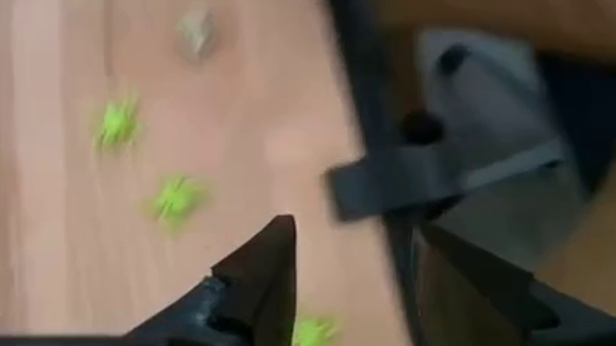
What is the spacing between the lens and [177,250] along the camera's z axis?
21.3 centimetres

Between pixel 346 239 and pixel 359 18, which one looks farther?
pixel 359 18

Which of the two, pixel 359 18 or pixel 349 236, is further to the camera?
pixel 359 18

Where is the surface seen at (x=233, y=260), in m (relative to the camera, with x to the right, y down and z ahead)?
(-0.013, 0.015, 0.081)

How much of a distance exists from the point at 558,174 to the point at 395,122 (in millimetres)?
926

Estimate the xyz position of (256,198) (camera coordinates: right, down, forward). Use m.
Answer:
(-0.024, 0.011, 0.220)

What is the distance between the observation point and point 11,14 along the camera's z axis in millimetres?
251

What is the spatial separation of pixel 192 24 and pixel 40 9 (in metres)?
0.087

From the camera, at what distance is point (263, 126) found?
23.2 cm

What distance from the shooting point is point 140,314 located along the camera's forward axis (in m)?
0.204

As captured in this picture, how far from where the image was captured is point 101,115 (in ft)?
0.764

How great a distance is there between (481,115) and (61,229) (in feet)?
3.149

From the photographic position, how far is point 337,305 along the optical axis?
0.206m

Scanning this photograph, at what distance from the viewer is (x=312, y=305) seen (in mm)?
206

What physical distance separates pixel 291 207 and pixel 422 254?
130mm

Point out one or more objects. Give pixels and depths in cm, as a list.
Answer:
- black frame rail (364, 69): 24.3 cm
- green spider (312, 337): 20.2 cm

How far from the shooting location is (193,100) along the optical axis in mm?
236

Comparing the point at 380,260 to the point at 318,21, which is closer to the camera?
the point at 380,260
